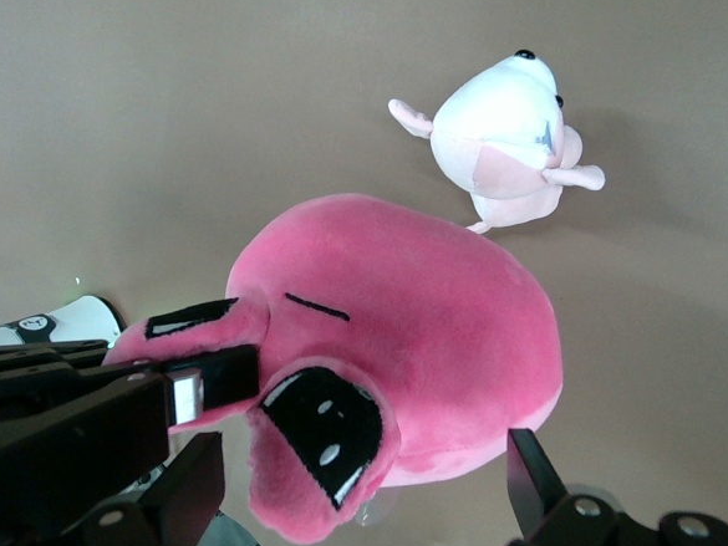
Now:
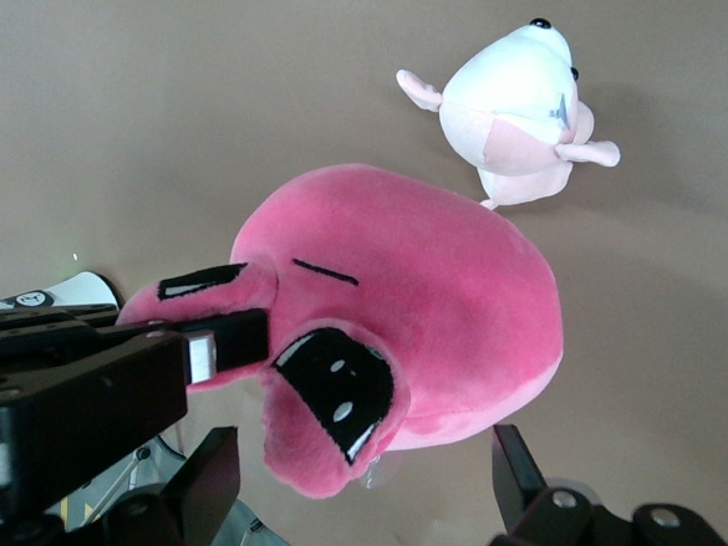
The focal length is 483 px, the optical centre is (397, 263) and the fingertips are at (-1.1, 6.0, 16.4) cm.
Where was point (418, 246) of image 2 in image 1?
[411, 280]
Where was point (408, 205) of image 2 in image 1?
[402, 237]
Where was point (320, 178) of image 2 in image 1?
[314, 209]
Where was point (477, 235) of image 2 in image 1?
[472, 267]
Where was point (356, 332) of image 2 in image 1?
[345, 371]
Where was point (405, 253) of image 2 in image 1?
[397, 287]
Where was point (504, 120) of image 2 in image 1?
[492, 146]
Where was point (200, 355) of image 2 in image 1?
[186, 394]
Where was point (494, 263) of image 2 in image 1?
[489, 295]
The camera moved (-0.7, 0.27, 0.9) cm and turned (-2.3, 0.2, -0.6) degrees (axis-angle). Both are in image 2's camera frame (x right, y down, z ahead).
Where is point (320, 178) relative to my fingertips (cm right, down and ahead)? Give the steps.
In image 1: (314, 209)
Lens distortion: small
With the camera's turn undone = (314, 209) rotated by (2.3, -0.2, 0.6) degrees = (312, 188)
Shift in y = 188 − 178 = 10 px
Pixels from centre = 188 − 263 = -75 px
Depth = (focal length × move down − pixels from centre × move ahead) / shift = (483 × 0.27 − (-75) × 0.9) / 10 = (130.41 − (-67.5)) / 10 = 197.91 / 10 = 19.8 cm
Right of the camera = (x − centre x) × depth / focal length = (320 − 397) × 19.8 / 483 = -3.2 cm
Down from the camera = (y − centre y) × depth / focal length = (178 − 263) × 19.8 / 483 = -3.5 cm
Offset = (right, down, depth) − fingertips = (-3.2, -3.5, 19.8) − (-1.1, 6.0, 16.4) = (-2.1, -9.5, 3.4) cm
If I closed now, would that point be between the fingertips? no
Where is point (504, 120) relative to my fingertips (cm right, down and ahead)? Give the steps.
In image 1: (492, 146)
Lens distortion: small, but the point shifts too little to triangulate reliably
Depth ≈ 34.0 cm
Right of the camera = (x − centre x) × depth / focal length = (504 − 397) × 34.0 / 483 = 7.5 cm
Down from the camera = (y − centre y) × depth / focal length = (120 − 263) × 34.0 / 483 = -10.1 cm
Offset = (right, down, depth) − fingertips = (7.5, -10.1, 34.0) − (-1.1, 6.0, 16.4) = (8.6, -16.1, 17.6) cm
If I closed now, would that point be between the fingertips? no
